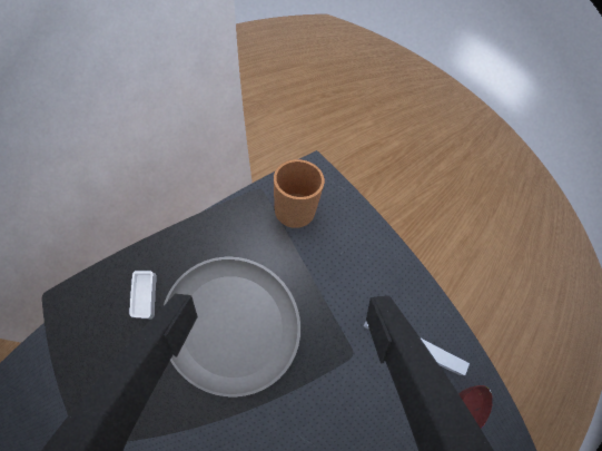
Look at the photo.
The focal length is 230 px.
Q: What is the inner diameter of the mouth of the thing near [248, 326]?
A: 17.4 cm.
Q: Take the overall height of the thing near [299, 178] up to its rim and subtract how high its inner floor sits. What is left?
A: 7.5 cm.
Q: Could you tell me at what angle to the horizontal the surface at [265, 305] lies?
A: 0 deg.
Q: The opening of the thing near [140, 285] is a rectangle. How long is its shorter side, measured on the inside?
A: 3.0 cm.
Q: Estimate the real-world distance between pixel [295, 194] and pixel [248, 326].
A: 21.3 cm.
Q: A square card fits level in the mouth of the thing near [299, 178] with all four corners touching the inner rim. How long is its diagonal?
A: 5.8 cm.
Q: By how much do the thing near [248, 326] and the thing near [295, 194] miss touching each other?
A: 7.6 cm.
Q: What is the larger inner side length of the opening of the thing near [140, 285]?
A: 6.2 cm.
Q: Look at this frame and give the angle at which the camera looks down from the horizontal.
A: 63 deg.
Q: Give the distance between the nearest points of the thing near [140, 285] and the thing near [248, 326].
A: 2.6 cm.
